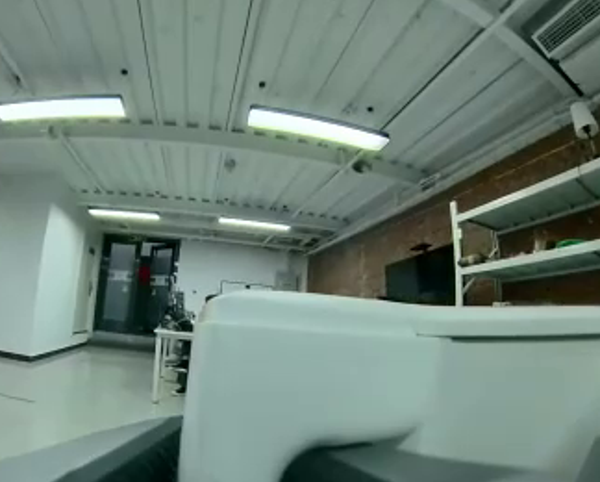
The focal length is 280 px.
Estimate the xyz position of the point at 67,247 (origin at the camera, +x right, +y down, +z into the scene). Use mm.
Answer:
(-3569, -5, 3397)

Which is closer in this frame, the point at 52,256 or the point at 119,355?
the point at 52,256

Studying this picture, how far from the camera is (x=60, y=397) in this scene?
165.4 cm

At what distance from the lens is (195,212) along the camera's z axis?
4430 mm

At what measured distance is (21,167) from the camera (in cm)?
271.0

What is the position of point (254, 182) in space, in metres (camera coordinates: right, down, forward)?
(-0.618, -0.838, 3.973)

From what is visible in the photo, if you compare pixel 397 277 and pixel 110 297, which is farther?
pixel 110 297

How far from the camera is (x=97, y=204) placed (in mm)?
3840

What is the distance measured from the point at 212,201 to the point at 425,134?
3186mm

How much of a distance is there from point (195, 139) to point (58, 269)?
115.30 inches

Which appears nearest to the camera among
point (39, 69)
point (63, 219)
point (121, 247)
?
point (39, 69)

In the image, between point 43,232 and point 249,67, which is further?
point 43,232

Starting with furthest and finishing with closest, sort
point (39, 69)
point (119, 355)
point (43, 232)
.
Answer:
point (119, 355) > point (43, 232) > point (39, 69)

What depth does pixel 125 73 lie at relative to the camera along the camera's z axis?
1861mm

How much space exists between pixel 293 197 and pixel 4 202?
4.42 metres

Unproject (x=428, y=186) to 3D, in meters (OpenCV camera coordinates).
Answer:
(1.552, -0.664, 3.453)

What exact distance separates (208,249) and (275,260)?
1.32m

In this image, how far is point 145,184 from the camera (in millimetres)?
3801

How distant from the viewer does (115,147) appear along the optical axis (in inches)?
110.40

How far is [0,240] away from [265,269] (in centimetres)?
452.8

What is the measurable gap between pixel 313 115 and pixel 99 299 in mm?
4541

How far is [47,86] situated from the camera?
5.623 ft

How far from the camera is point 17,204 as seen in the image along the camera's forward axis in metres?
2.69
